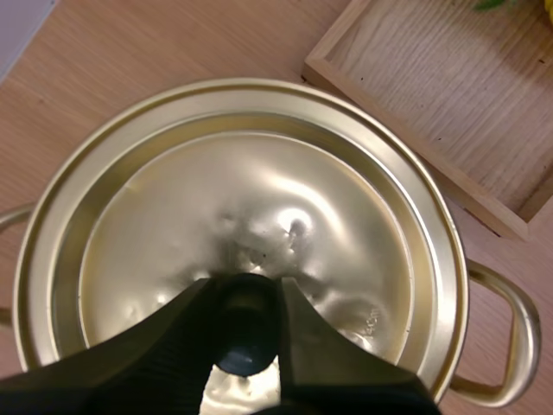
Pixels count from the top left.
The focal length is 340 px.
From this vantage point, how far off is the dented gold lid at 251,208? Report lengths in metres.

approximately 0.141 m

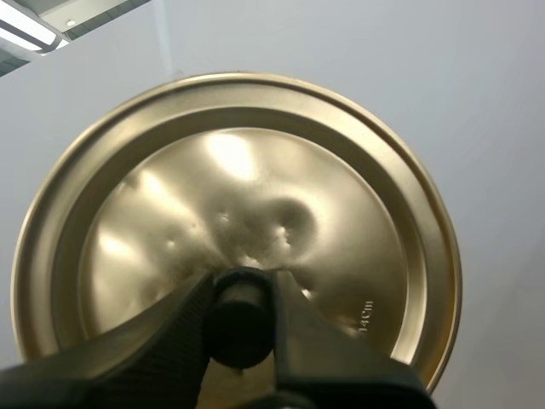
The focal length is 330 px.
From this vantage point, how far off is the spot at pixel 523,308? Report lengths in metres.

approximately 0.440 m

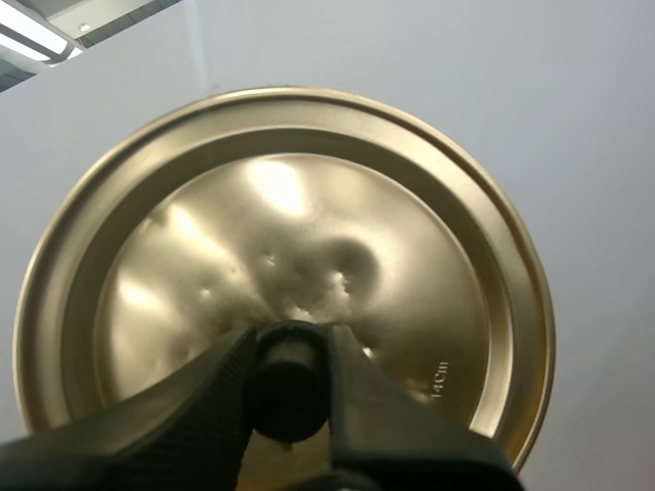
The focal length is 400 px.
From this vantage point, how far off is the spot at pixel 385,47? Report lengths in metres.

approximately 0.367 m

